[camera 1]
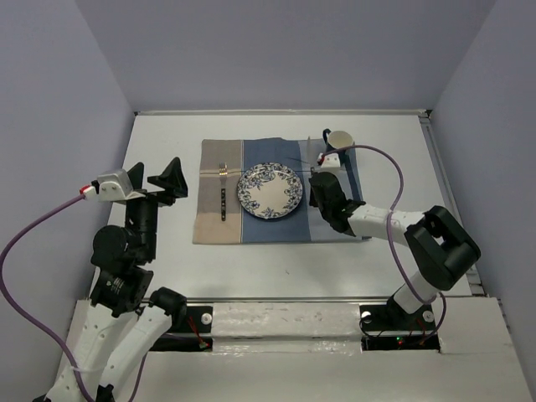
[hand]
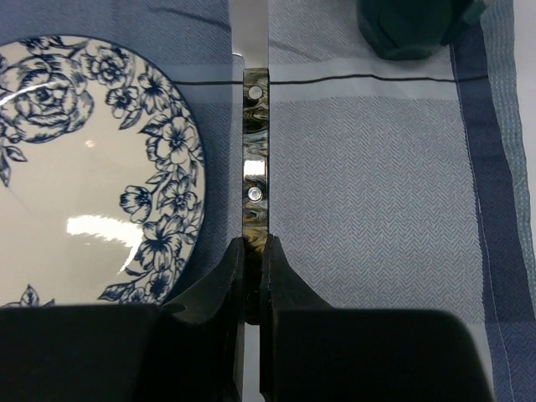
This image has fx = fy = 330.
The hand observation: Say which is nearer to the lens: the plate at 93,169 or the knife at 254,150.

the knife

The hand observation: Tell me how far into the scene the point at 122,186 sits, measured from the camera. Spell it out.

two hundred thirteen millimetres

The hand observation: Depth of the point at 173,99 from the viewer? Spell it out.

two hundred nine millimetres

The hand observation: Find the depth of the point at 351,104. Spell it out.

two hundred nineteen millimetres

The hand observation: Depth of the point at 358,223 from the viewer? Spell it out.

two hundred three millimetres

